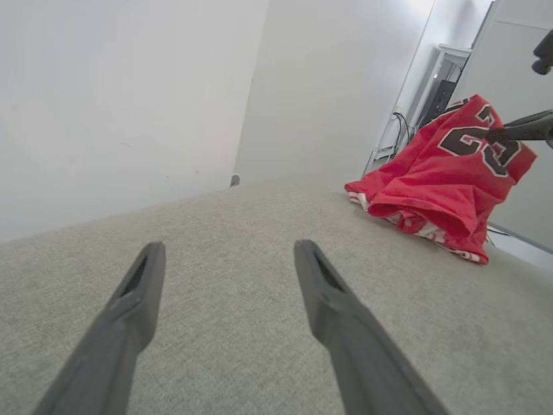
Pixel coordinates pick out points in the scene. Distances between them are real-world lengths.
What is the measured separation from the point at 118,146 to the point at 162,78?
11.7cm

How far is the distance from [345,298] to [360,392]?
0.063 ft

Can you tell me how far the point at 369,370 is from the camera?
64 mm

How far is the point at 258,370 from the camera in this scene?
179 millimetres

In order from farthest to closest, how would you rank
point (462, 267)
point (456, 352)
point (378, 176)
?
point (378, 176) > point (462, 267) > point (456, 352)

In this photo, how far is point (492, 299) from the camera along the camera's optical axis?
1.003 ft

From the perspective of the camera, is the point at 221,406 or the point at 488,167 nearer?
the point at 221,406

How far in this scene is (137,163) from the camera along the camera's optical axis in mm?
461

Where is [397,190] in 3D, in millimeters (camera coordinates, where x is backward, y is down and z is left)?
(-418, -22, -147)

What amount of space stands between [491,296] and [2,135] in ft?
1.651

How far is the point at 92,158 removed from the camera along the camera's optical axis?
397mm

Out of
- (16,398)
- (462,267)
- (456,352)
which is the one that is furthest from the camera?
(462,267)

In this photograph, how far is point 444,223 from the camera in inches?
15.68

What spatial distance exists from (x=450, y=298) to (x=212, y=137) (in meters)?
0.443

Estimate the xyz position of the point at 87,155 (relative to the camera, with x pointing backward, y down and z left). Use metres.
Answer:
(-0.390, -0.068, 0.245)

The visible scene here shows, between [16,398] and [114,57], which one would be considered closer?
[16,398]

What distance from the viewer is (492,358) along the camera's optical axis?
24.1 cm

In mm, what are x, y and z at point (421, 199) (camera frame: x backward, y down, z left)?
(-402, -10, -168)

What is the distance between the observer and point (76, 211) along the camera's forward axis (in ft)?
1.321

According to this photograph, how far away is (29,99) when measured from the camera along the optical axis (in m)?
0.309

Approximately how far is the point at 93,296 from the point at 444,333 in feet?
0.805

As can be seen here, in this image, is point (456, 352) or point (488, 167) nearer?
point (456, 352)

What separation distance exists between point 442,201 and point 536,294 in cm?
12.3
